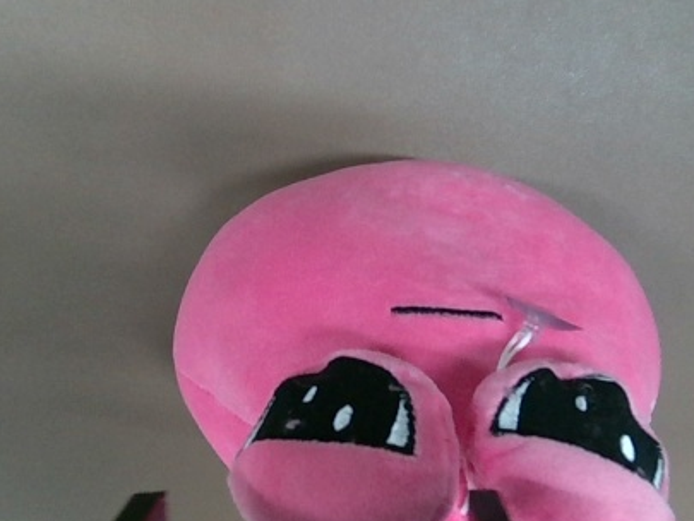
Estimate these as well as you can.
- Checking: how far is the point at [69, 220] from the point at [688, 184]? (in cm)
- That's roughly 29.3 cm.
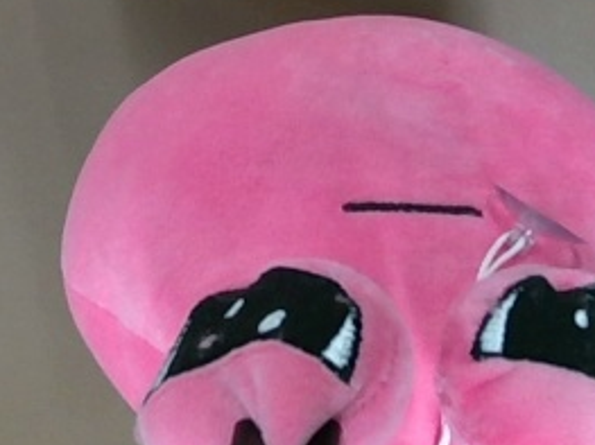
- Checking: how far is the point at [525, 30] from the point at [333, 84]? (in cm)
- That's roughly 28.7 cm.
